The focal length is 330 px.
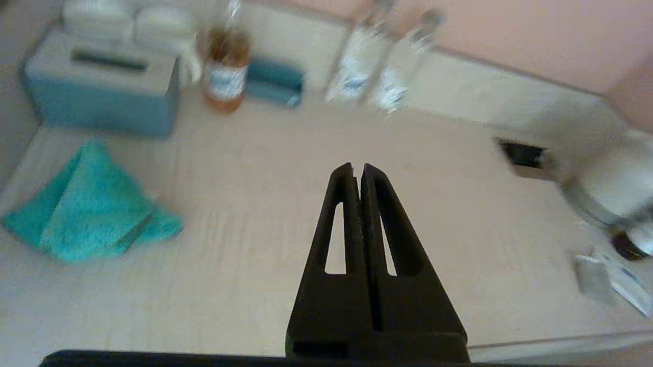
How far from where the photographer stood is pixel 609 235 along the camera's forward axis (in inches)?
28.97

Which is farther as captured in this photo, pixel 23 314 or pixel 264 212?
pixel 264 212

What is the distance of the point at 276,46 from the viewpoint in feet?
1.993

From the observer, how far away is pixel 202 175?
1.563 feet

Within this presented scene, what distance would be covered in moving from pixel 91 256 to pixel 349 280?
1.158ft

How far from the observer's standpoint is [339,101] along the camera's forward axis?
67.5 centimetres

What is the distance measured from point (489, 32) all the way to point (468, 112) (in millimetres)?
194

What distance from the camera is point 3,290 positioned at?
0.322 metres

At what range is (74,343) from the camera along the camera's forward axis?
1.031 feet

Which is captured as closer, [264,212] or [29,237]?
[29,237]

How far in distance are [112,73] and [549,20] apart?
803mm

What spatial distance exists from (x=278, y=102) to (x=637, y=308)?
773 mm

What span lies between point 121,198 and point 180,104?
0.815 ft

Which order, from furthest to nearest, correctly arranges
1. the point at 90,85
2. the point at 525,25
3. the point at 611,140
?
the point at 611,140
the point at 525,25
the point at 90,85

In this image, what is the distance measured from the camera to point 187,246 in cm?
40.6

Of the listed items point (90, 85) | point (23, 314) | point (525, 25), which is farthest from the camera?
point (525, 25)

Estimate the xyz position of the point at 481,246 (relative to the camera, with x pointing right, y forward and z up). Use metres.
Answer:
(0.269, 0.578, -0.102)

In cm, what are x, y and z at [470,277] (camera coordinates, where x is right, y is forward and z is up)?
(22.8, 52.5, -14.1)

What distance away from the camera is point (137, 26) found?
501mm

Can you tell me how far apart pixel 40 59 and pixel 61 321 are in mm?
308

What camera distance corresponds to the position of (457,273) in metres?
0.520

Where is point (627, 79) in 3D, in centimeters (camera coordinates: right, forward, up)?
(75.6, 82.7, 27.6)

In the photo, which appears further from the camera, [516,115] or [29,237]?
[516,115]
